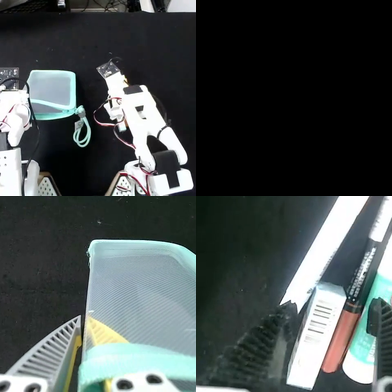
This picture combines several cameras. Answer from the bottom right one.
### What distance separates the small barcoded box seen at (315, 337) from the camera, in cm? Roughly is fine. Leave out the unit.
14

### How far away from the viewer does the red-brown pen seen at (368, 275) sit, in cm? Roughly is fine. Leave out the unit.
14

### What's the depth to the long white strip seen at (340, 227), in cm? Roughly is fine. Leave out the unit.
13

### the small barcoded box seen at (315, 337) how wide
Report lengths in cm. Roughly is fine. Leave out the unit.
2

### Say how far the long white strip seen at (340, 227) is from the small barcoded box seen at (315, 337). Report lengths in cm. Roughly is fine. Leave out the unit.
6

